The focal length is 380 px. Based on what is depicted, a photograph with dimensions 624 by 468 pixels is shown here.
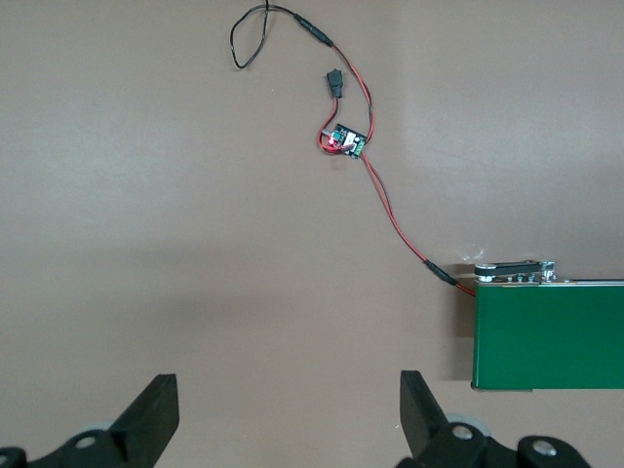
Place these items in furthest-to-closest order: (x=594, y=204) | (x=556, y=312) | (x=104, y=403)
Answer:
(x=104, y=403) > (x=594, y=204) > (x=556, y=312)

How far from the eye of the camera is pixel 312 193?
0.573 metres

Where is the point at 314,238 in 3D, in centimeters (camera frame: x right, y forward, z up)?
(-0.1, 58.1, 0.0)

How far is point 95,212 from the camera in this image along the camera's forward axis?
0.584 meters

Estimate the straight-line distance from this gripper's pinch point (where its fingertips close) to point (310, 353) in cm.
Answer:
45.6

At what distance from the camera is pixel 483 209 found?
0.568 metres

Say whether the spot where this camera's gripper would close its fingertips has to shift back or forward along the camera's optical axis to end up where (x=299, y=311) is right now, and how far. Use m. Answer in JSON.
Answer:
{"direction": "forward", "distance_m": 0.431}

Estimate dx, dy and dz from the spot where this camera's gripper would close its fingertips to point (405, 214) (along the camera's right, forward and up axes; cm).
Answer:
(14.7, 40.8, 9.9)

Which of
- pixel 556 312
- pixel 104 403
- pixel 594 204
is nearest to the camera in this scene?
pixel 556 312

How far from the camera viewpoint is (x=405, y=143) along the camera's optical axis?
1.835 ft

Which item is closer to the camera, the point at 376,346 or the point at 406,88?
the point at 406,88

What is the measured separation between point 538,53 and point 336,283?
0.445 metres

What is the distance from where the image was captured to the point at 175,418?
14.9 cm

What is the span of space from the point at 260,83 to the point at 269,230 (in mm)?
218

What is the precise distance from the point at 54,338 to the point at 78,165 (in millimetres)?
286

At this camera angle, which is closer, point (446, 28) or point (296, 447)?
point (446, 28)

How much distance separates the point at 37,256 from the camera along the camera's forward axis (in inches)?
23.42

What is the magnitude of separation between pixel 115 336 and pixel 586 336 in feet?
2.308

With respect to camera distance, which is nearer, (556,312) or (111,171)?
(556,312)

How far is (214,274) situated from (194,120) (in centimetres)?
23.6

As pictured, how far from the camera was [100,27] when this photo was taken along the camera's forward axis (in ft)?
1.803

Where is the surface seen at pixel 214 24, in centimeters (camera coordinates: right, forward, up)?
(-14.6, 54.5, 31.0)

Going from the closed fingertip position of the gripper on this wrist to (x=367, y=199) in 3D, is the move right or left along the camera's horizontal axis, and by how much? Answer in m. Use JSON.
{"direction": "right", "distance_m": 0.089}

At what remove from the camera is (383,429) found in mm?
616

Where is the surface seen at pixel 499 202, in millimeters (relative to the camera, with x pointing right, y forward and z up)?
(278, 566, 54)

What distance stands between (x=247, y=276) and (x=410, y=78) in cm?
38.4

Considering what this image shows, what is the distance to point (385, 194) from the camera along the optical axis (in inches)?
22.40
